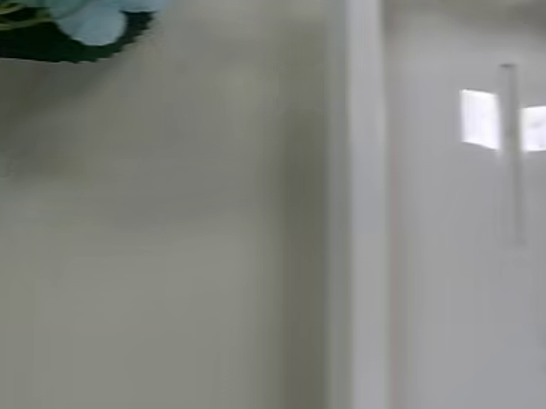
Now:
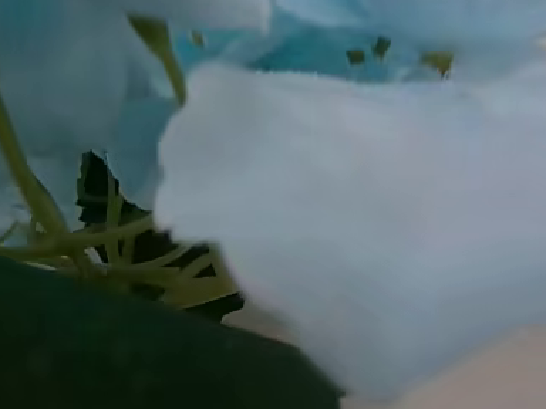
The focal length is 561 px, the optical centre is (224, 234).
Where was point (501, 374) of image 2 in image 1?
[146, 162]
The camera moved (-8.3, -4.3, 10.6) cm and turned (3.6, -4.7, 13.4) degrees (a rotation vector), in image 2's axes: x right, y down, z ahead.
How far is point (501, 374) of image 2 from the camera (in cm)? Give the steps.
Match in image 1: (146, 162)
Lens distortion: small
Without the rotation = (146, 162) rotated by (-3.6, 4.7, -13.4) degrees = (182, 212)
Parallax in x = 182 - 501 = -319 px
Pixels from centre = 182 - 224 = -42 px
Depth = (focal length · move right - pixels from centre · move ahead) / parallax = (561 · (-8.3) - (-42) · 10.6) / (-319) = (-4656.3 - (-445.2)) / (-319) = -4211.1 / (-319) = 13.2 cm
